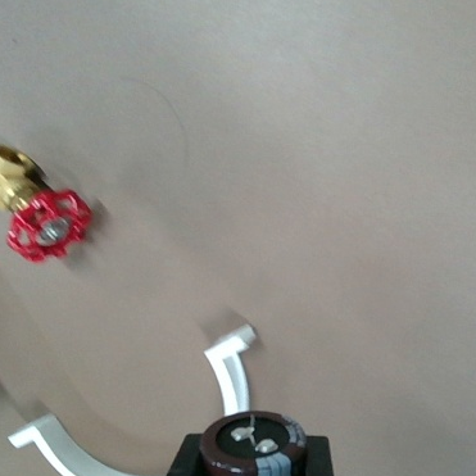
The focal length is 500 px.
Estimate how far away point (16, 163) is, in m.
0.31
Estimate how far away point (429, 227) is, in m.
0.29
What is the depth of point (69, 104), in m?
0.31
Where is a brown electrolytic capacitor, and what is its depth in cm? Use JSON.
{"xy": [252, 448], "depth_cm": 13.9}
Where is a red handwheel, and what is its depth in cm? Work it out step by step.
Pixel: (55, 220)
Endpoints: (18, 252), (80, 198)
Span in the image = √((80 − 18)² + (252 − 198)²) = 82 px
Actual span ≈ 4.8 cm
Distance from the camera = focal length × actual span ÷ span in the image = 500 × 4.8 ÷ 82 = 29.3 cm
